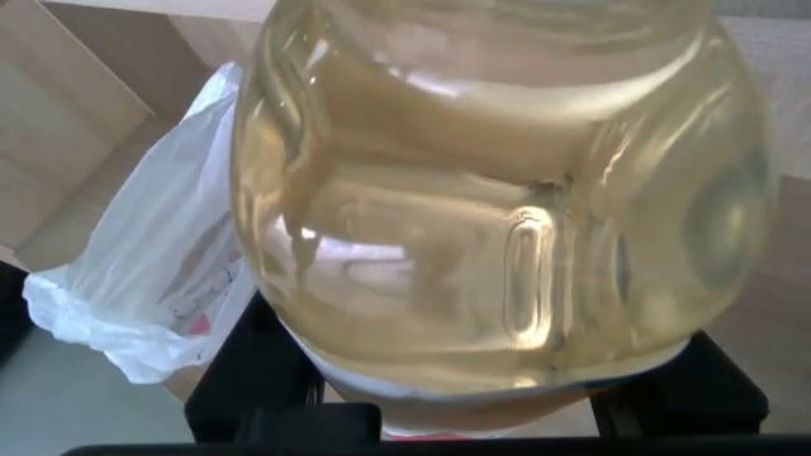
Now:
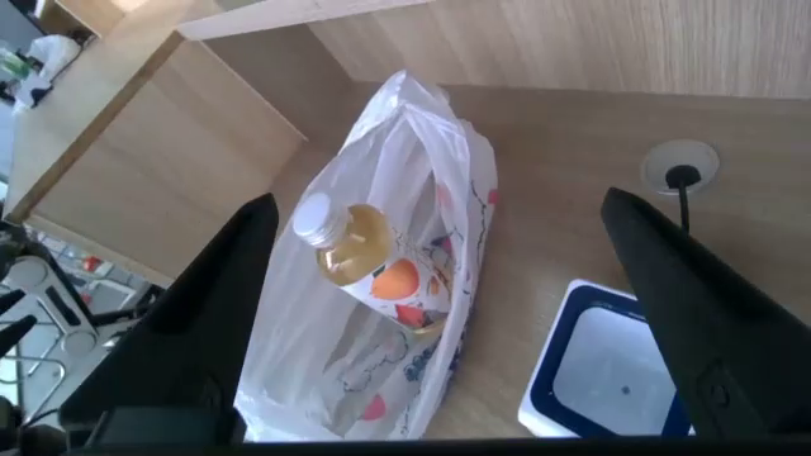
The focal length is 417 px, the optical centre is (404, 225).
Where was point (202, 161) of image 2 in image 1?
[32, 119]
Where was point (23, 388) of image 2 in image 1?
out of view
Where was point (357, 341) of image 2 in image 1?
[190, 278]
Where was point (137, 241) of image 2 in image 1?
out of view
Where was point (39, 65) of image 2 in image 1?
out of view
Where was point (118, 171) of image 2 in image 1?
out of view
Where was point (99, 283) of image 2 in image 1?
out of view
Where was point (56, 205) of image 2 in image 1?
out of view
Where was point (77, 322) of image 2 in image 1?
out of view
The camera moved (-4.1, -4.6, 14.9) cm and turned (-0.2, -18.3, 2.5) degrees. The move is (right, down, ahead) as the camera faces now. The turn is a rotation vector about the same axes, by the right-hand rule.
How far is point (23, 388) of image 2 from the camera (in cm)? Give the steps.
In image 1: out of view, so can't triangulate
Estimated depth ≈ 239.7 cm
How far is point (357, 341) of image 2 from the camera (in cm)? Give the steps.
In image 1: (190, 278)
Lens distortion: small
Corrected for the turn = (190, 278) rotated by (0.2, 18.3, -2.5) degrees = (341, 277)
Parallax in y = 277 − 341 = -64 px
Pixels from centre = 277 − 225 = 52 px
Depth = (focal length × move down − pixels from centre × move ahead) / parallax = (417 × (-4.6) − 52 × 14.9) / (-64) = (-1918.2 − 774.8) / (-64) = -2693 / (-64) = 42.1 cm
